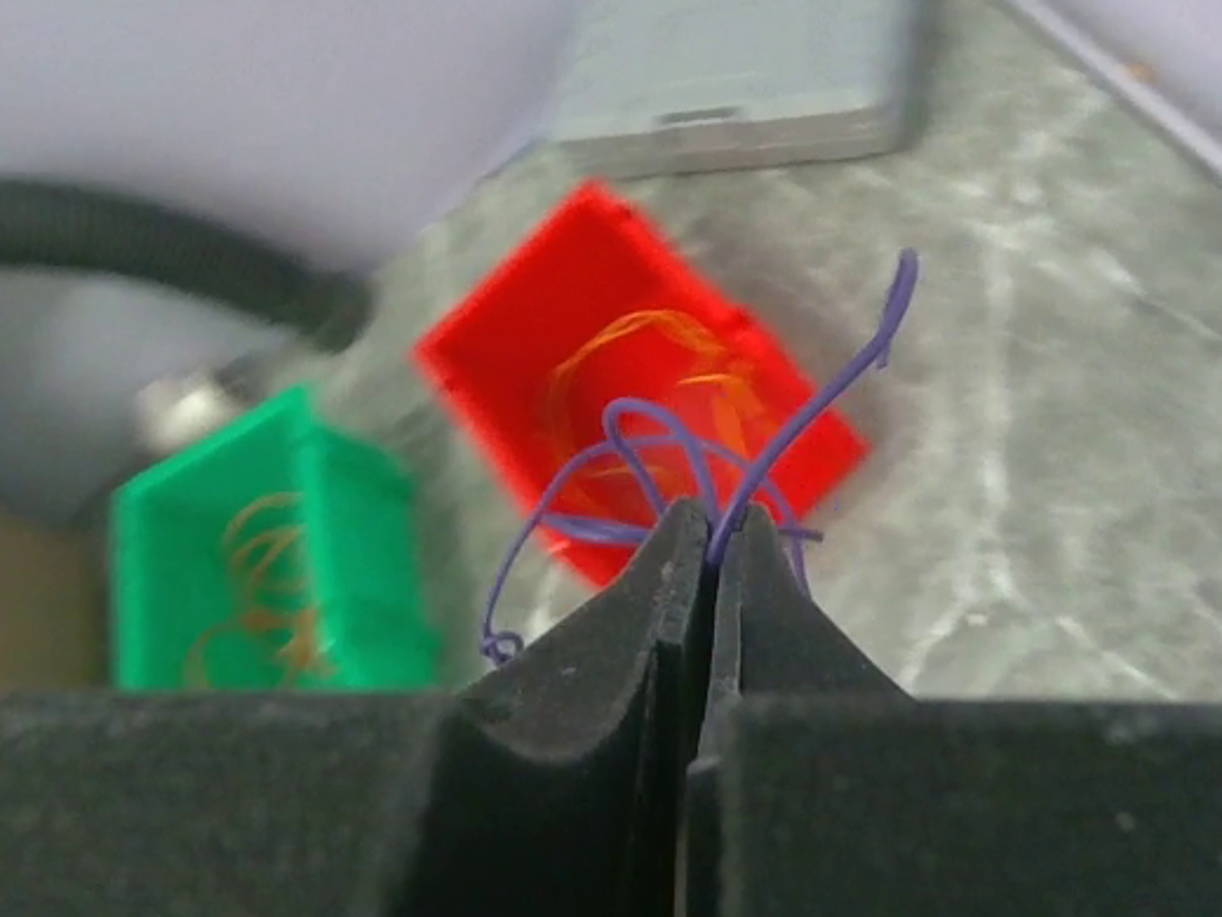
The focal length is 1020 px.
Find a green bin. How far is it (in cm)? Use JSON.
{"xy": [266, 586], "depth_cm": 54.0}
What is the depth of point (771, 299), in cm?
51.0
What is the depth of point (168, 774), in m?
0.031
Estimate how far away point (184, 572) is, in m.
0.509
